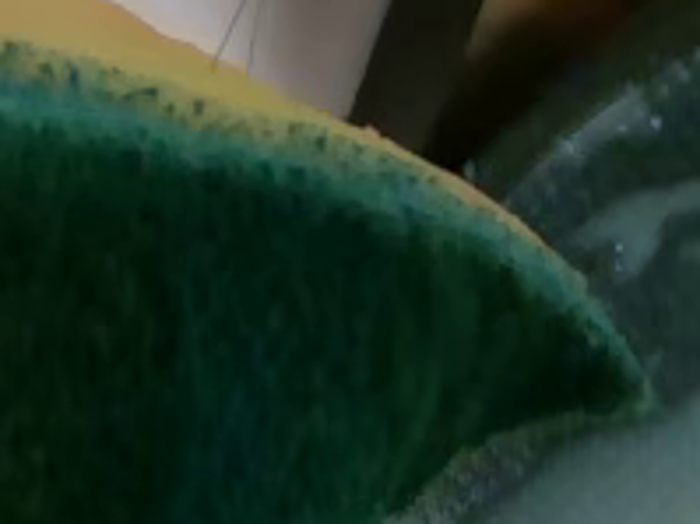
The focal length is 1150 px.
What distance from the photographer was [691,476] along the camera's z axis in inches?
10.02

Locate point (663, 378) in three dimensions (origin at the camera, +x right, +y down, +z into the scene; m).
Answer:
(0.062, 0.024, 0.249)

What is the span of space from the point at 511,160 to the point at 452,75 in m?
0.034

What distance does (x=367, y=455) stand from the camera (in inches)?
2.87

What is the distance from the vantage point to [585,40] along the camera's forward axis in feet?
0.781

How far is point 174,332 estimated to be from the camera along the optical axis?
6.6 cm

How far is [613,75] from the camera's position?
0.754ft

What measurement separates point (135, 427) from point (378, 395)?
1.5 cm

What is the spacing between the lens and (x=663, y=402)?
0.250m

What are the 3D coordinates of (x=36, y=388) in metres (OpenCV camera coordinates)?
(-0.019, 0.008, 0.066)

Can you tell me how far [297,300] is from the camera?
0.069m

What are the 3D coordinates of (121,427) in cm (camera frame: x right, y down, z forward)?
(-1.4, 1.0, 6.6)

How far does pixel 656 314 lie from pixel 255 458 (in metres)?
0.189

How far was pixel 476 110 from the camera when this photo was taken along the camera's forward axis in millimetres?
237

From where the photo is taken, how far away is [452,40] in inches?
7.99
